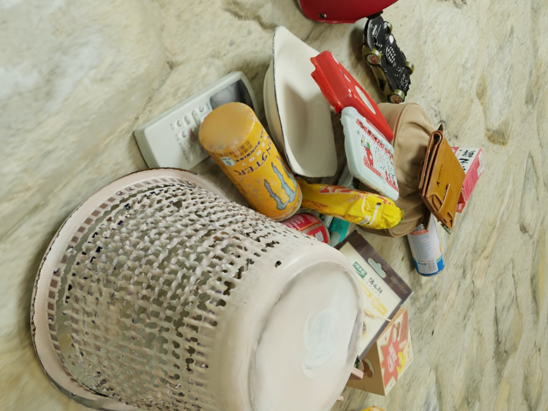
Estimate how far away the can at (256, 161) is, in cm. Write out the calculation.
Endpoints: (217, 107), (286, 218)
True size ≈ 13.6 cm
Size in the image = √((286 − 217)² + (218 − 107)²) = 131 px
Focal length ≈ 540 px
Depth = focal length × true size / size in the image = 540 × 13.6 / 131 = 56.1 cm
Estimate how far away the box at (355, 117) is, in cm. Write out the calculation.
Endpoints: (331, 53), (389, 198)
True size ≈ 19.5 cm
Size in the image = √((389 − 331)² + (198 − 53)²) = 156 px
Depth = focal length × true size / size in the image = 540 × 19.5 / 156 = 67.5 cm
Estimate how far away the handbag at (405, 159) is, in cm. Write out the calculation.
Endpoints: (409, 102), (394, 237)
True size ≈ 20.8 cm
Size in the image = √((409 − 394)² + (237 − 102)²) = 136 px
Depth = focal length × true size / size in the image = 540 × 20.8 / 136 = 82.6 cm
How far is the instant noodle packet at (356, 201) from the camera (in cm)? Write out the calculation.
Endpoints: (301, 192), (402, 217)
True size ≈ 12.7 cm
Size in the image = √((402 − 301)² + (217 − 192)²) = 104 px
Depth = focal length × true size / size in the image = 540 × 12.7 / 104 = 65.9 cm
